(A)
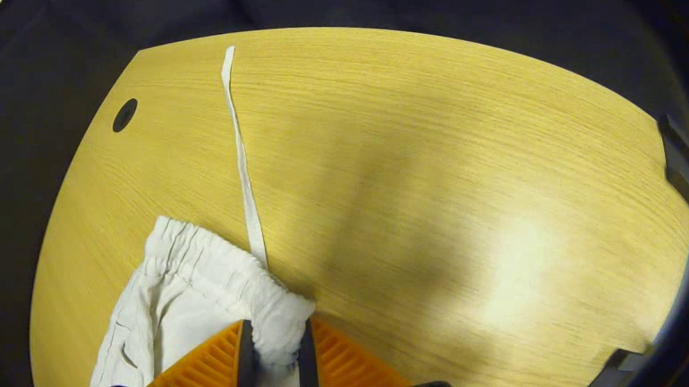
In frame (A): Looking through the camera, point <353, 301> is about 4.9 inches away.
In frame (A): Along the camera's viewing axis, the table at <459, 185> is 5.2 inches out.
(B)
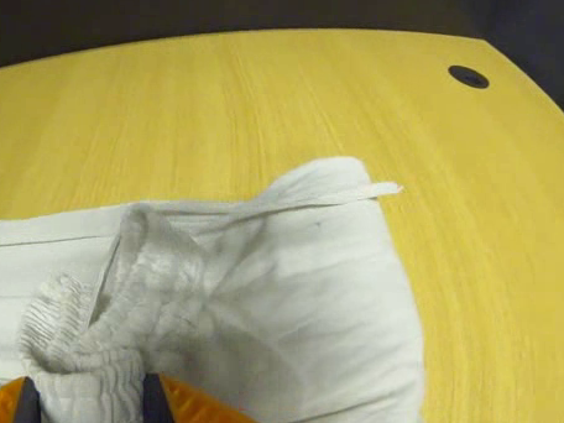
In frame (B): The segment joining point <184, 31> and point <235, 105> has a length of 8.6 inches.
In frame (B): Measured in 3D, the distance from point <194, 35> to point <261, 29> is 3.7 inches.
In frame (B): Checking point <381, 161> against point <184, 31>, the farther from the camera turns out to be point <184, 31>.
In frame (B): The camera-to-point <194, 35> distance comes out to 19.3 inches.
